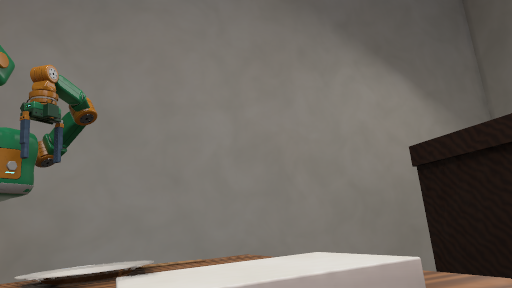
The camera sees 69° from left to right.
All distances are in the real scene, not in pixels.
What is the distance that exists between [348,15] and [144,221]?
2792mm

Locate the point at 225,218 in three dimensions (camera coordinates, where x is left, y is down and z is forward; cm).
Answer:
(23.3, 56.9, 282.2)

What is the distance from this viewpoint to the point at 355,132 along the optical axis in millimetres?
3446

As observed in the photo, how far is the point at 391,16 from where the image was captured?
13.082ft

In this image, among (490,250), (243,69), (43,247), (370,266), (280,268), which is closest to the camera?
(370,266)

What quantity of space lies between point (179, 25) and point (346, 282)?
3.102 metres

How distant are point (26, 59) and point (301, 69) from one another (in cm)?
218.8

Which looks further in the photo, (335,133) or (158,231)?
(335,133)

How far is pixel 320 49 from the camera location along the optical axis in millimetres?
3539

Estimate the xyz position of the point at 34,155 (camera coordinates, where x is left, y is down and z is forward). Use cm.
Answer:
(69.7, 3.6, 116.3)

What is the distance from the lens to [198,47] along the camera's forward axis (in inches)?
121.70

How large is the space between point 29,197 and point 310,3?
2.921 m

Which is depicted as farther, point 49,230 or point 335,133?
point 335,133

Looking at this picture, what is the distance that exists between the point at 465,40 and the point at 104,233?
4.323 meters

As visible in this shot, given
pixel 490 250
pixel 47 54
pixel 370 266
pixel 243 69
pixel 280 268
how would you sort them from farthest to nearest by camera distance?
1. pixel 243 69
2. pixel 47 54
3. pixel 490 250
4. pixel 280 268
5. pixel 370 266

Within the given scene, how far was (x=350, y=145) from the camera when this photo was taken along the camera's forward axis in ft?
11.125

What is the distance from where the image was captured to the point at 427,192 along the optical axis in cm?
134.7

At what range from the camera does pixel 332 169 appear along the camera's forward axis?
3.261 m

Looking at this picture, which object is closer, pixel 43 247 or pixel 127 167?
pixel 43 247

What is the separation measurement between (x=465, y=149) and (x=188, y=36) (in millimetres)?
2440

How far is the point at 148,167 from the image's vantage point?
2.713m

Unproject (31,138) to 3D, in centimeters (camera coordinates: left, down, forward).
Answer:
(70.7, -1.7, 116.4)

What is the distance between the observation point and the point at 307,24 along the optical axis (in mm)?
3557
